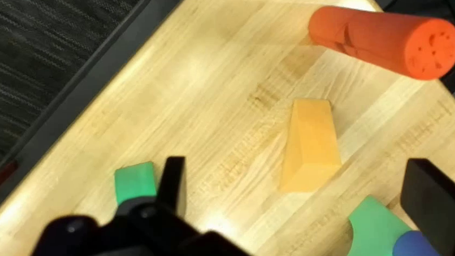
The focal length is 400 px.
The real-world distance between the blue cylinder seen at (420,253) and the green arch seen at (374,231) is approximately 6.3 cm.
As the crow flies, the orange wedge seen at (312,144) to the red cylinder seen at (380,42) is 13.6 cm.
The true length of the orange wedge seen at (312,144), not its pixel size, is 9.7 cm.
Edge to edge, the orange wedge seen at (312,144) spans 5.4 cm.
